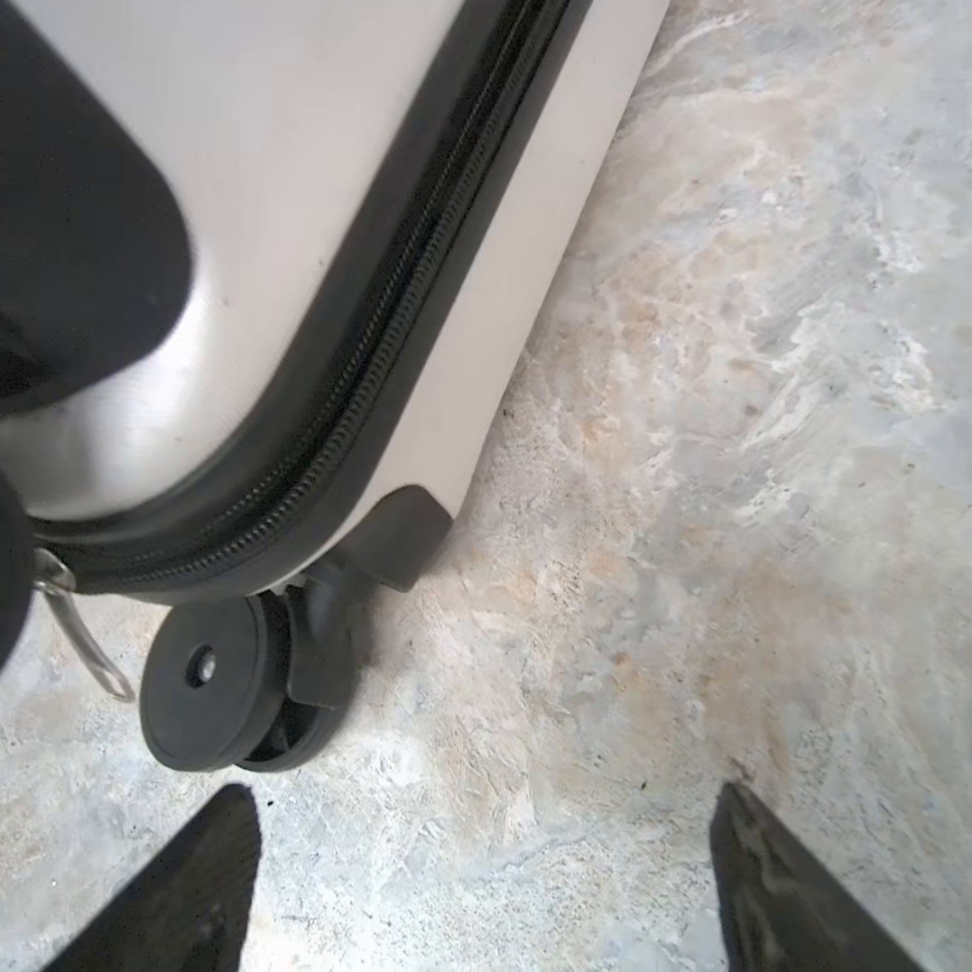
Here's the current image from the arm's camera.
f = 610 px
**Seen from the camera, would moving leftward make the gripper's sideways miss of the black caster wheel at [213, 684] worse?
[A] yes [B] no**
B

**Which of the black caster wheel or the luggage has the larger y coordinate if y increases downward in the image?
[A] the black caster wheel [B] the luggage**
A

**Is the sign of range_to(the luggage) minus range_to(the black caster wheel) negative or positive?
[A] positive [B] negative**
B

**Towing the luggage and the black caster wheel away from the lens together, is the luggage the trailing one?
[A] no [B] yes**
B

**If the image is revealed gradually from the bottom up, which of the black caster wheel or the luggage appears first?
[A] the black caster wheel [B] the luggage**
A

